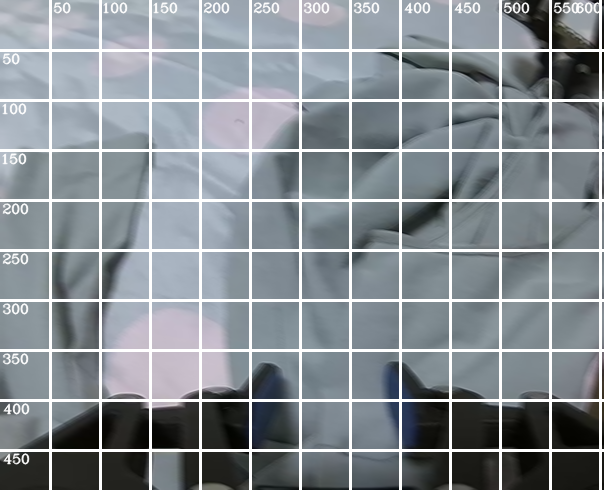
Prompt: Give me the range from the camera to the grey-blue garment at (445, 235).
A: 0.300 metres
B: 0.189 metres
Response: B

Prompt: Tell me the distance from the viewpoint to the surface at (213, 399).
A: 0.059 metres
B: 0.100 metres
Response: B

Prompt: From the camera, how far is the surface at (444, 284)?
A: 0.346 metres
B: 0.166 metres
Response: B

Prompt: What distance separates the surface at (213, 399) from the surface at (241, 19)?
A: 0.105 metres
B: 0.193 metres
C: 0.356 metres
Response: C

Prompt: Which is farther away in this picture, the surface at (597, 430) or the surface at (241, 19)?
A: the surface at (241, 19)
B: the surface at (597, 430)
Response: A

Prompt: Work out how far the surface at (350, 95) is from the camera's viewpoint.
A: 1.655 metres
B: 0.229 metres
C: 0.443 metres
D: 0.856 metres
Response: B

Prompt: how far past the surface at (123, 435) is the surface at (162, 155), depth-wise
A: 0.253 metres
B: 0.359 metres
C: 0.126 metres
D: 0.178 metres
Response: D

